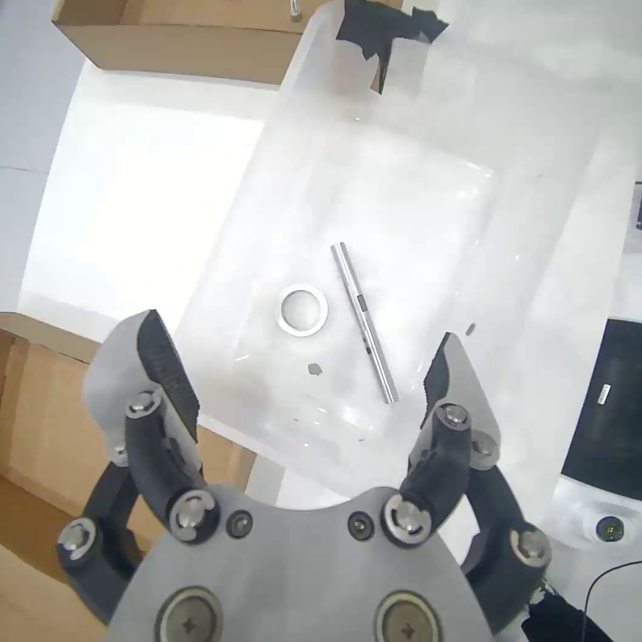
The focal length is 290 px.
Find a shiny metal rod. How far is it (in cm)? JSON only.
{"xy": [357, 301], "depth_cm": 26.7}
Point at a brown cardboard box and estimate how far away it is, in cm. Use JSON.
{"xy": [19, 451], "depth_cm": 32.4}
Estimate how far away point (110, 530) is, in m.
0.072
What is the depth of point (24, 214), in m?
0.995
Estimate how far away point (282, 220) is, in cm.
28.0
